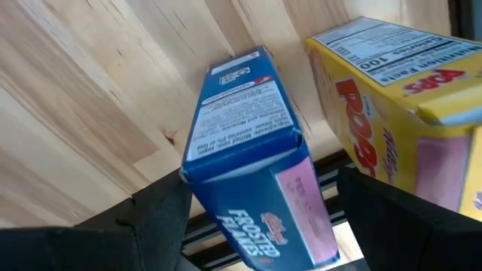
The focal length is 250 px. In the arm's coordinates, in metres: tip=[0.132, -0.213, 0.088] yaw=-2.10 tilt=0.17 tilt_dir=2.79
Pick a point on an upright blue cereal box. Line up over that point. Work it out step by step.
Upright blue cereal box: pixel (252, 162)
Going straight down, the gripper lands at: (269, 177)
Gap right in the image: about -0.009 m
Gap up in the image: about 0.027 m
Image right, in the arm's axes = (cos(yaw), sin(yaw)) = (cos(-2.10), sin(-2.10)) = (-0.505, -0.863)
Image up, in the arm's axes = (-sin(yaw), cos(yaw)) = (0.863, -0.505)
Move = gap right * image right + gap up * image up = -0.009 * (-0.505, -0.863) + 0.027 * (0.863, -0.505) = (0.028, -0.006) m
New position = tip + move = (0.132, -0.213) + (0.028, -0.006) = (0.160, -0.219) m
Length of the move = sqrt(0.028^2 + (-0.006)^2) = 0.029 m
Lined up to begin with (within 0.02 m)? 0.029 >= 0.02, so no
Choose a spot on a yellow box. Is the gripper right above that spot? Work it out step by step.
Yellow box: pixel (398, 89)
Going straight down, the gripper lands at: (269, 177)
Gap right in the image: about 0.041 m
Gap up in the image: about 0.043 m
Image right, in the arm's axes = (cos(yaw), sin(yaw)) = (cos(-2.10), sin(-2.10)) = (-0.505, -0.863)
Image up, in the arm's axes = (-sin(yaw), cos(yaw)) = (0.863, -0.505)
Move = gap right * image right + gap up * image up = 0.041 * (-0.505, -0.863) + 0.043 * (0.863, -0.505) = (0.016, -0.057) m
New position = tip + move = (0.132, -0.213) + (0.016, -0.057) = (0.148, -0.270) m
Length of the move = sqrt(0.016^2 + (-0.057)^2) = 0.059 m
Lined up (within 0.02 m)? 0.059 >= 0.02, so no
